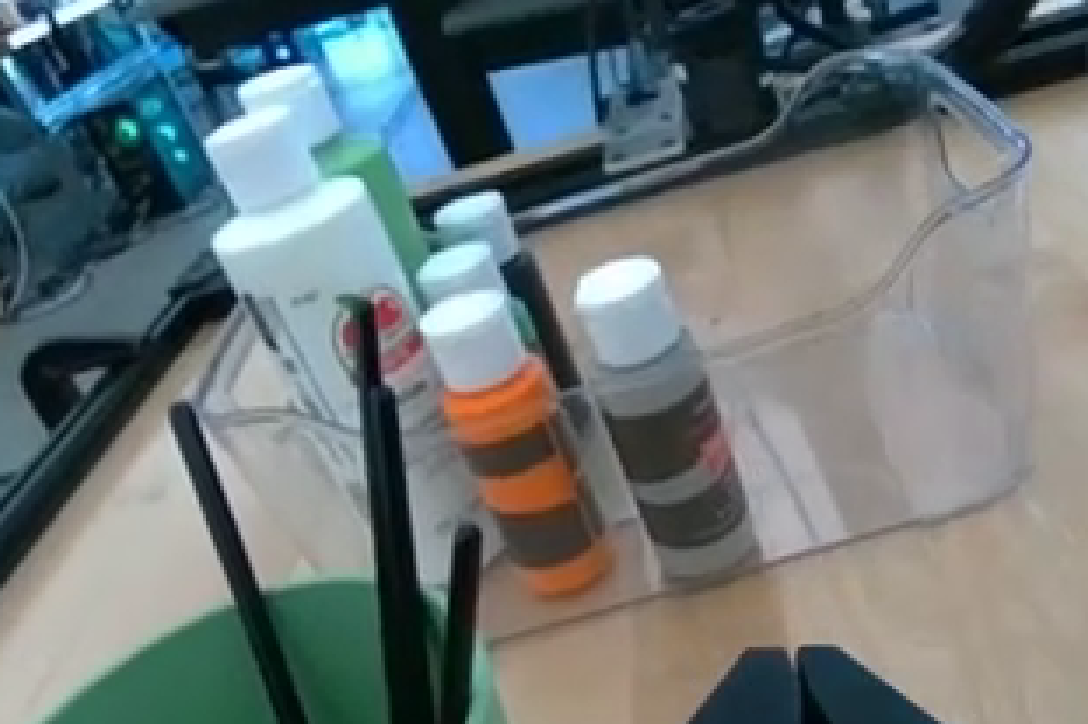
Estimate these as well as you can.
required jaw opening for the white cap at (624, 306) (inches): 1.0
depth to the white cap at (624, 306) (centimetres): 32.6
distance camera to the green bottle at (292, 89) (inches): 14.4
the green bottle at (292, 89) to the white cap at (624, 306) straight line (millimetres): 140
